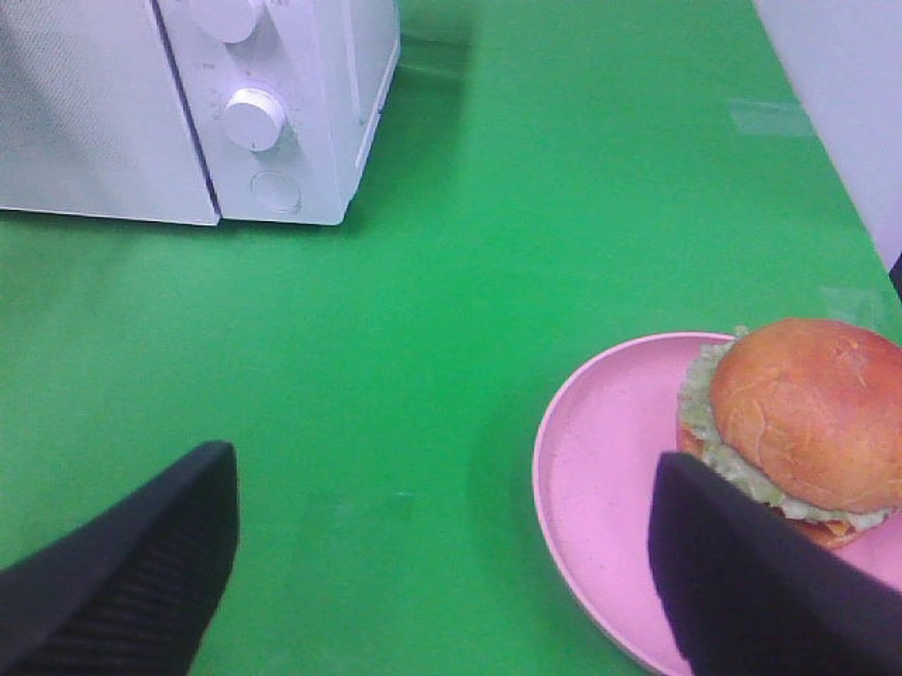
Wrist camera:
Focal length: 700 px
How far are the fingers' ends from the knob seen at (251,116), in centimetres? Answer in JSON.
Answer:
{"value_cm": 37.7}
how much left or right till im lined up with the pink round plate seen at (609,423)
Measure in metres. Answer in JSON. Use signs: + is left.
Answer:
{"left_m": -0.098}
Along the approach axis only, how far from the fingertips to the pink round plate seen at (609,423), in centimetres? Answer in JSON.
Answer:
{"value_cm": 26.1}
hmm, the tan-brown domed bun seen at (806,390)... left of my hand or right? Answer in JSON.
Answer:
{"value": "right"}
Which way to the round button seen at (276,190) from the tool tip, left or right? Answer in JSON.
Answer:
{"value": "left"}
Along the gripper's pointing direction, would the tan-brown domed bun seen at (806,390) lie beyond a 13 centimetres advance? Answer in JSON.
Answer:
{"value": true}
